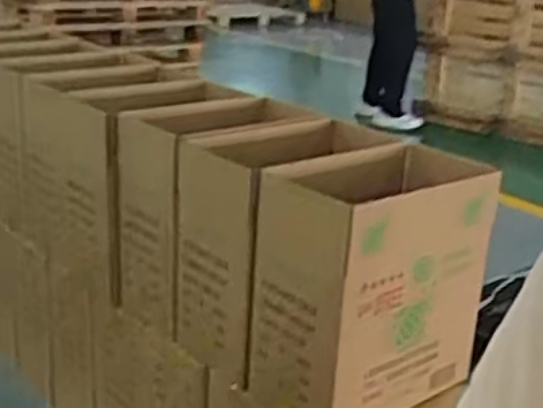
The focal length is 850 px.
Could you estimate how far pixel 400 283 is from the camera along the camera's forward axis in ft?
4.032

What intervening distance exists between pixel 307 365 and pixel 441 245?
26.6cm

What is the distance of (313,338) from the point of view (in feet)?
4.071

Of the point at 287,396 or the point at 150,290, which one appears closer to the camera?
the point at 287,396

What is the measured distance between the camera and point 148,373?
5.101 ft

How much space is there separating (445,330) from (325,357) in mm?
219

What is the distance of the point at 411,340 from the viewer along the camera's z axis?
1.285 meters

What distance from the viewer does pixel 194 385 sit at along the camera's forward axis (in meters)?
1.486

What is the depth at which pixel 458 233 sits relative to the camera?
1.280 metres

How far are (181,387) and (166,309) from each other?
0.141 meters

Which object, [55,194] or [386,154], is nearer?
[386,154]

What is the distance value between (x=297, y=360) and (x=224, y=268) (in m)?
0.205

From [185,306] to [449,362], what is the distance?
43.9 centimetres

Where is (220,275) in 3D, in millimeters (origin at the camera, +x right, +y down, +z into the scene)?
(-81, 113, 1360)

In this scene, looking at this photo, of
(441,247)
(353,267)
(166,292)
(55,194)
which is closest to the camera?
(353,267)

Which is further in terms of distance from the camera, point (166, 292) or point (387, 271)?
point (166, 292)

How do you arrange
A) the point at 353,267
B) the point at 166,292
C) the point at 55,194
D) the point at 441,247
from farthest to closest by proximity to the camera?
1. the point at 55,194
2. the point at 166,292
3. the point at 441,247
4. the point at 353,267

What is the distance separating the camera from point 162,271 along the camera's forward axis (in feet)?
4.852

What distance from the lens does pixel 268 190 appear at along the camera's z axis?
123.9 cm

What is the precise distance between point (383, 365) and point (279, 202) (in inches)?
11.30

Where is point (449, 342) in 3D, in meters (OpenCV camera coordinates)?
(0.284, 0.222, 1.351)

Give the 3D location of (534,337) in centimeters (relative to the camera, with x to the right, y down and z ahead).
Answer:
(9.2, 4.7, 29.6)

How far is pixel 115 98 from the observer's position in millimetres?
1736
